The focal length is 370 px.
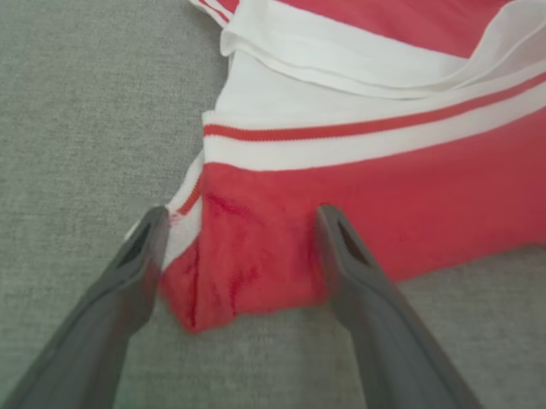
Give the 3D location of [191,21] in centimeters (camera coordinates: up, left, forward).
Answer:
(9.4, 4.1, 18.4)

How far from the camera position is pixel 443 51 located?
19.9 cm

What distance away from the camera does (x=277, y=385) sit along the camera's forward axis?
9.5cm

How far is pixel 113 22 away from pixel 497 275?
7.62 inches

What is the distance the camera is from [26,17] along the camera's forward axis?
163 mm

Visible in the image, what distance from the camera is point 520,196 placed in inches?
5.36

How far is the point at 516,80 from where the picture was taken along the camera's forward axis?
0.549 feet

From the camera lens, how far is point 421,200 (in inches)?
5.11

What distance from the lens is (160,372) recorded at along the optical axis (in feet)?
0.296

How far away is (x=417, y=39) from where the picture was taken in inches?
7.94

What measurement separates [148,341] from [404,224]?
8.7 cm

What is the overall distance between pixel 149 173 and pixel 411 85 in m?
0.118

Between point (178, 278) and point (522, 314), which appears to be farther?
point (522, 314)

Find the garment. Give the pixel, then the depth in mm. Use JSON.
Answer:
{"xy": [434, 168], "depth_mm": 136}

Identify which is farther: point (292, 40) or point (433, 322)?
point (292, 40)

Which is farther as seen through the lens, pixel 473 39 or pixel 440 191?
pixel 473 39

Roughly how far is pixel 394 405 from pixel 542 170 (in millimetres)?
117

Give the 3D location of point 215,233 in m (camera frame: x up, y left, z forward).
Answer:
(-0.008, 0.017, 0.108)
